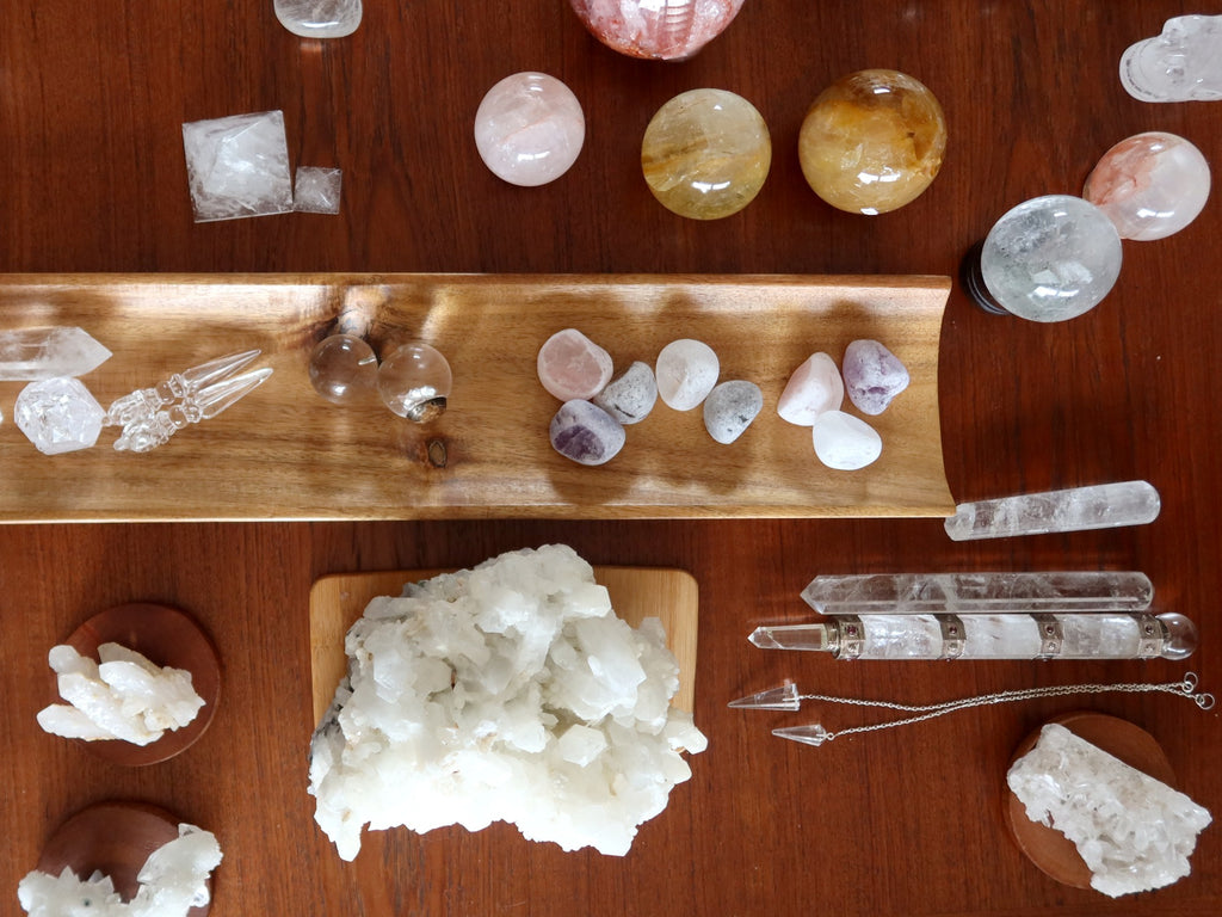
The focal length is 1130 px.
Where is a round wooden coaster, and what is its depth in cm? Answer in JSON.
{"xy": [1110, 743], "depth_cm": 52.4}
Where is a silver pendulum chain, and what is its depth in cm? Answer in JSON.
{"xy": [970, 702], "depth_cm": 52.7}
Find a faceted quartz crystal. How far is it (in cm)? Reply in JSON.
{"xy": [1057, 512], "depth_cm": 51.8}
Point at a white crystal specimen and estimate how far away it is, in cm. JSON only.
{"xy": [504, 711], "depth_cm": 44.4}
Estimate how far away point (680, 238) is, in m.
0.510
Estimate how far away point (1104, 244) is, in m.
0.475
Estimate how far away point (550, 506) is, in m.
0.481
